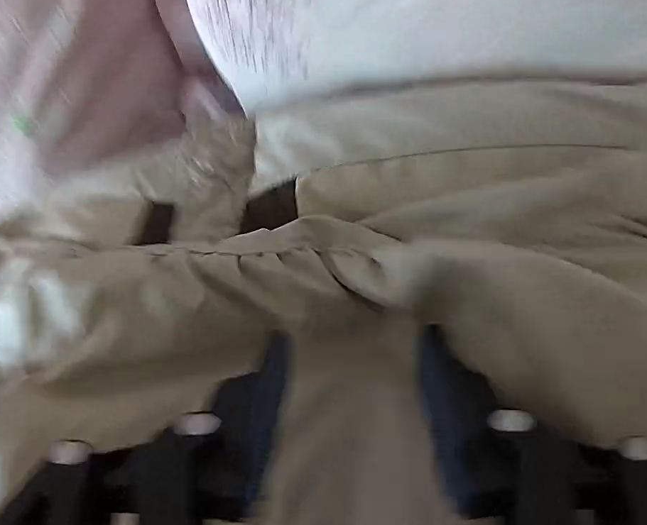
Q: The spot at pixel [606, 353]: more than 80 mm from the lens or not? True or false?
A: true
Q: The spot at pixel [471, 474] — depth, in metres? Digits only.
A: 0.070
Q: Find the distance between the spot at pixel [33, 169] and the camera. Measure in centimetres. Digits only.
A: 30.2
